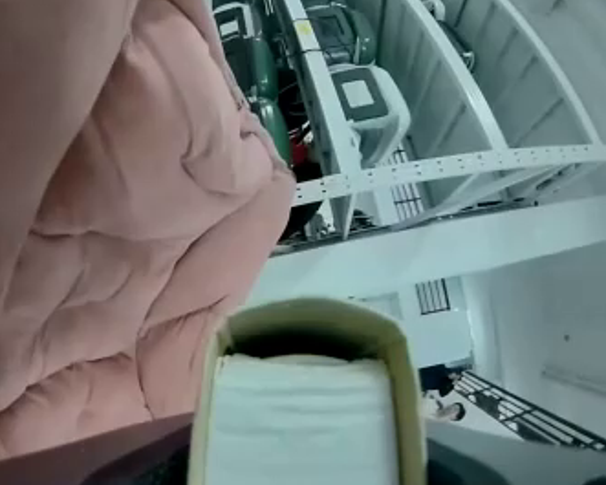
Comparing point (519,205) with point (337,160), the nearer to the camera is point (337,160).
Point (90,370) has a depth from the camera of 41 cm.
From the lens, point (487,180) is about 90 cm away.
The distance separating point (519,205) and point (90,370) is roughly 162 cm.
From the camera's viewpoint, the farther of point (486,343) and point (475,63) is point (486,343).
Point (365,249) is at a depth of 111 cm.
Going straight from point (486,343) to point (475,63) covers 765 cm.
